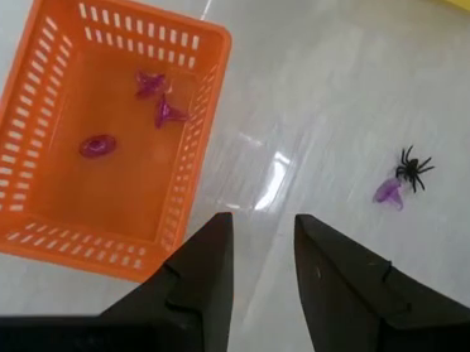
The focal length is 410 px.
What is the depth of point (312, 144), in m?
0.302
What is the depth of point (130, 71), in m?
0.285
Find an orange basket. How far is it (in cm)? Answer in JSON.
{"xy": [71, 211], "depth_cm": 27.0}
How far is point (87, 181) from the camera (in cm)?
27.4
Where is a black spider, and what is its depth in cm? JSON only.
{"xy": [408, 169], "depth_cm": 30.8}
